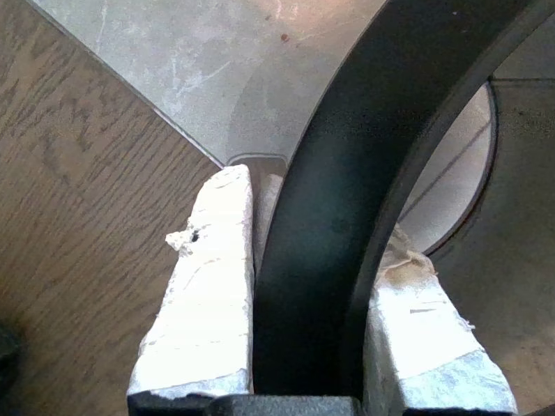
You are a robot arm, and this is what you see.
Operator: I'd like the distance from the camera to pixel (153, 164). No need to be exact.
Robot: Looks like 486 mm.
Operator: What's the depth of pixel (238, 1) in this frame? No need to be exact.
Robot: That's 461 mm.
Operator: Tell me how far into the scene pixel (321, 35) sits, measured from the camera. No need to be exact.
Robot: It's about 456 mm away.
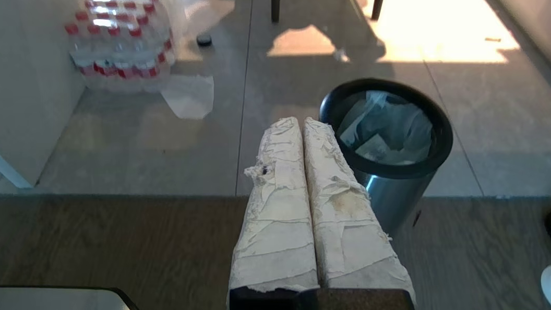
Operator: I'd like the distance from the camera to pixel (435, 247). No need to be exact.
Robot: Looks like 772 mm.
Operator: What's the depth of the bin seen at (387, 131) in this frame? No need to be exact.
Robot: That's 644 mm.
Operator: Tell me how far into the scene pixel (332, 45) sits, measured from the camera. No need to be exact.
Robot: It's about 1221 mm away.
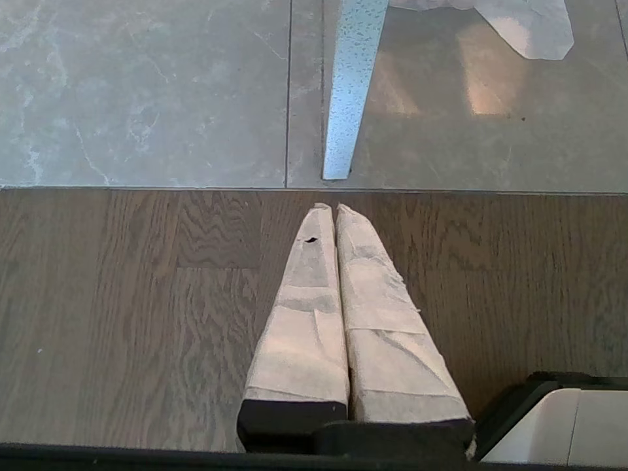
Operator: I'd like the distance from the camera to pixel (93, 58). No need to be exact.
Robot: Looks like 780 mm.
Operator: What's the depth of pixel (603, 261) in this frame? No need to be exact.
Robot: That's 705 mm.
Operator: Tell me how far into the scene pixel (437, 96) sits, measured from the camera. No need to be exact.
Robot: It's about 778 mm away.
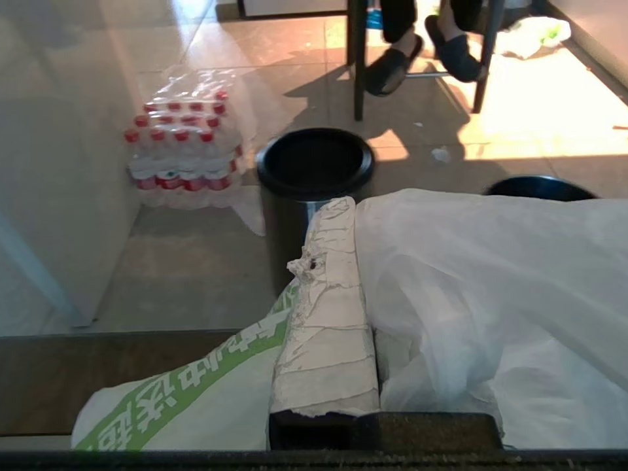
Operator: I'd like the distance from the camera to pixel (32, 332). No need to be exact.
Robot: Looks like 894 mm.
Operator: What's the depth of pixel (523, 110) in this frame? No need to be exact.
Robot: That's 1386 mm.
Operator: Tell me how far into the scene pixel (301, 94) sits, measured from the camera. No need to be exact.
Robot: It's about 1540 mm away.
